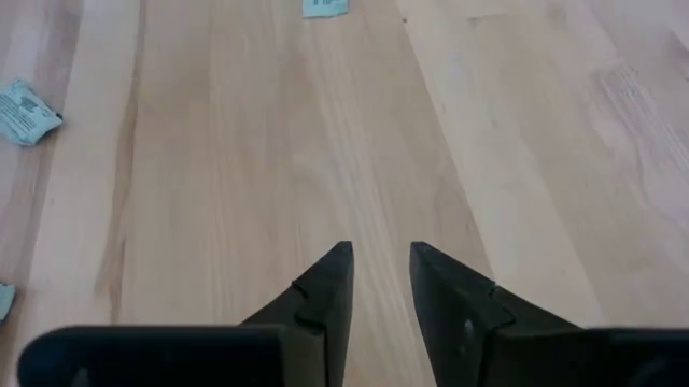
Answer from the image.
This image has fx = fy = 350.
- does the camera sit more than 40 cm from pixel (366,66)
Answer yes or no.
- no
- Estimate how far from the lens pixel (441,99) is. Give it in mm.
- Looks like 226 mm.
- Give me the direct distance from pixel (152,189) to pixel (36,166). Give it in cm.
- Looks like 7.4 cm.
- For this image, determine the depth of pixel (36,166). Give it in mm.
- It's roughly 206 mm from the lens.
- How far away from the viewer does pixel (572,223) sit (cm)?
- Pixel (572,223) sits about 19.2 cm away.
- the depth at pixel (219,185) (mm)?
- 202 mm from the camera.
